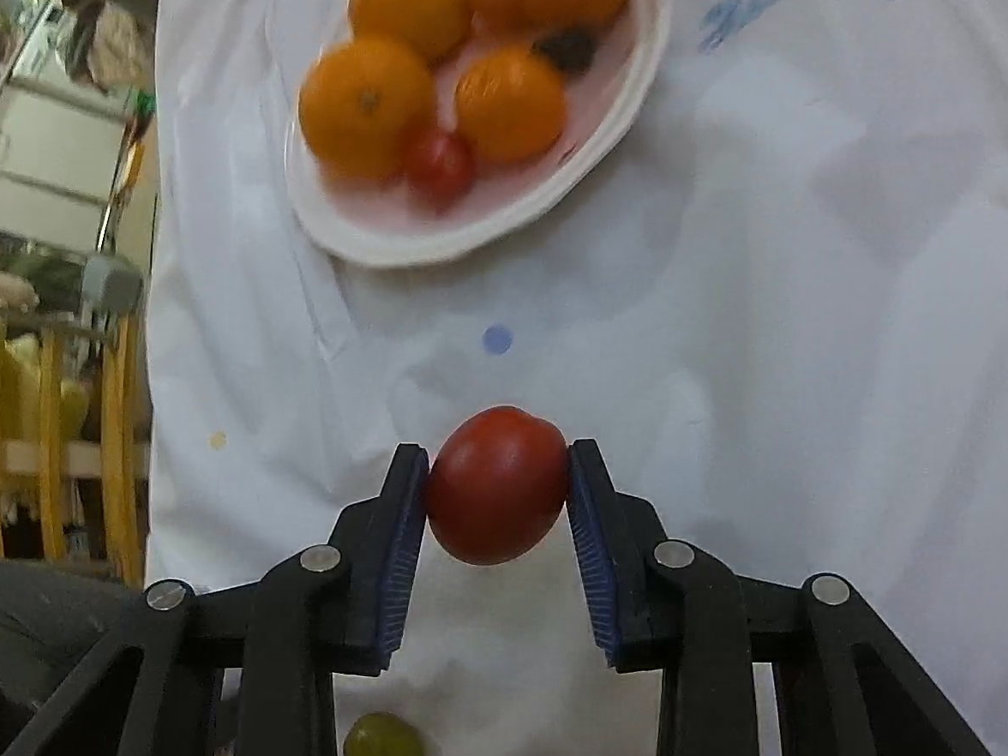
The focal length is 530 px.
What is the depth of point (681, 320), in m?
0.156
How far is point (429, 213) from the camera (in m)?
0.220
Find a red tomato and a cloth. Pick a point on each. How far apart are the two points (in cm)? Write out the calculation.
Red tomato: pixel (497, 483), depth ≈ 11.2 cm
Cloth: pixel (861, 269), depth ≈ 12.3 cm
Offset in the image plane ≈ 11.4 cm
Depth offset = 12.3 - 11.2 = 1.1 cm
Straight-line distance = √(offset in the image plane² + depth offset²) = √(11.4² + 1.1²) = 11.5 cm
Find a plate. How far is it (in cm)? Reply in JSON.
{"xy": [364, 243], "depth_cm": 21.1}
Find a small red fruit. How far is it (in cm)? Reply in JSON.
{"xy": [439, 168], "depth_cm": 20.0}
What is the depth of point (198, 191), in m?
0.288
